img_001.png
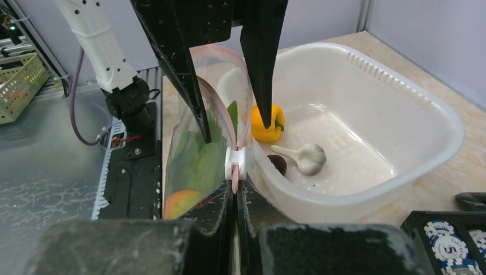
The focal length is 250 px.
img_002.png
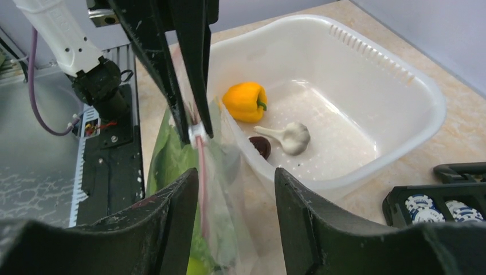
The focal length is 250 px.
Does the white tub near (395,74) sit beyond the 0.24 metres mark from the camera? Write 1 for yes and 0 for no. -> 1
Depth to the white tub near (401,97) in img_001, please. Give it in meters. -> 0.404
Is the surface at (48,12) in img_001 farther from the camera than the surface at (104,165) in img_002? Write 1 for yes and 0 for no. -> 1
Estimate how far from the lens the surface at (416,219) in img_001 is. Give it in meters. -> 0.342
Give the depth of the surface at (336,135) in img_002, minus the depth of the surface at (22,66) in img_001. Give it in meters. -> -0.282
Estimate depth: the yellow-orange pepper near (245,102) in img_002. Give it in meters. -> 0.475
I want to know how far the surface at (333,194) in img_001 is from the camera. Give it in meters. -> 0.436
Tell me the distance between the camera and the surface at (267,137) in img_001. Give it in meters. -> 0.512
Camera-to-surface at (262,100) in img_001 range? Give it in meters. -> 0.172
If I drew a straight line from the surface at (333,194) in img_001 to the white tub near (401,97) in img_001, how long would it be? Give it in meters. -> 0.198
